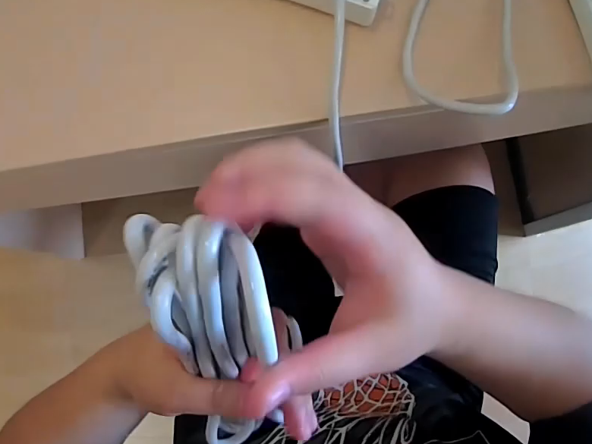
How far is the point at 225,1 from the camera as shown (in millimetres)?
365

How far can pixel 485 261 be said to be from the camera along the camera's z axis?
593 mm

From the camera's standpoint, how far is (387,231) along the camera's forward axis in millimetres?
189

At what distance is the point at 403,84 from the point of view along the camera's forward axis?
0.351 metres

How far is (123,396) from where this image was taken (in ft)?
0.851

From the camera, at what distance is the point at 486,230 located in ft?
1.966

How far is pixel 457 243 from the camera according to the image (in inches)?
23.42
